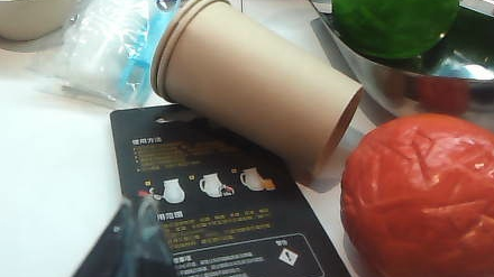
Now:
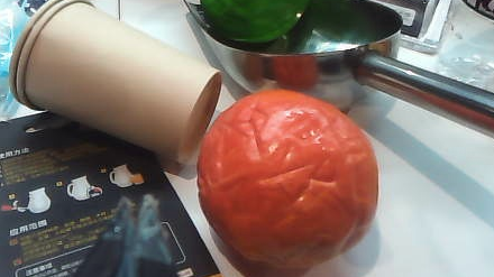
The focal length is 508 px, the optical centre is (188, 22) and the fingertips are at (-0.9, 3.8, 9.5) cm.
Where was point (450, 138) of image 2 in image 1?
out of view
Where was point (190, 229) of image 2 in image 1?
[325, 243]
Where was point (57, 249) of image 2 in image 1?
[195, 243]
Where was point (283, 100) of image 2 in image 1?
[450, 126]
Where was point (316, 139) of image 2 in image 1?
[489, 173]
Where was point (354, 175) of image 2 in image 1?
out of view
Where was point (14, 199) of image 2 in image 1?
[149, 185]
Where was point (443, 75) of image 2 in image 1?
out of view
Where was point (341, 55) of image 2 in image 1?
out of view
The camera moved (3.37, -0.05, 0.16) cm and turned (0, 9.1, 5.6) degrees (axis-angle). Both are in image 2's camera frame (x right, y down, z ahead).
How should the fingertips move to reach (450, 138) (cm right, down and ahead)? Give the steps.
Same point in image 1: out of view, so can't triangulate
Estimated depth ~ 30.0 cm
Right of the camera = (x - centre x) * depth / focal length = (450 - 188) * 30.0 / 508 = 15.5 cm
Down from the camera = (y - centre y) * depth / focal length = (138 - 22) * 30.0 / 508 = 6.9 cm
Offset = (right, down, depth) - fingertips = (15.5, 6.9, 30.0) - (-0.9, 3.8, 9.5) = (16.4, 3.1, 20.5) cm
Between the fingers? no
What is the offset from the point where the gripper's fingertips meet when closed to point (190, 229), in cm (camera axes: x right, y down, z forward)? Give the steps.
Same point in image 1: (325, 243)
Lens distortion: small
Without the rotation = (325, 243) rotated by (0, -9.1, -5.6) degrees = (261, 226)
Disparity in x = 261 - 190 = 71 px
Pixels from centre = 261 - 188 = 73 px
Depth = (focal length * move right - pixels from centre * move ahead) / disparity = (508 * 3.37 - 73 * 0.16) / 71 = (1711.96 - 11.68) / 71 = 1700.28 / 71 = 23.9 cm
Right of the camera = (x - centre x) * depth / focal length = (190 - 188) * 23.9 / 508 = 0.1 cm
Down from the camera = (y - centre y) * depth / focal length = (229 - 22) * 23.9 / 508 = 9.7 cm
Offset = (right, down, depth) - fingertips = (0.1, 9.7, 23.9) - (-0.9, 3.8, 9.5) = (1.0, 5.9, 14.4) cm
Between the fingers? no
